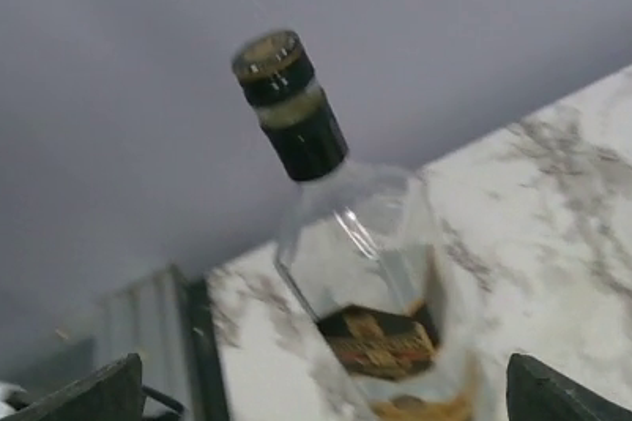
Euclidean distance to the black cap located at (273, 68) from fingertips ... 128 millimeters.
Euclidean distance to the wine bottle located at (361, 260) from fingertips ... 124 millimeters.
